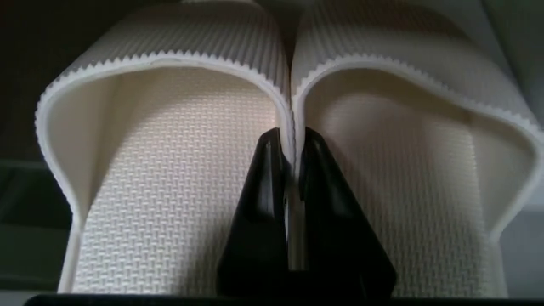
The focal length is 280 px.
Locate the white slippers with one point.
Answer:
[171,170]

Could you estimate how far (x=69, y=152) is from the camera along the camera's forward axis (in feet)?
0.44
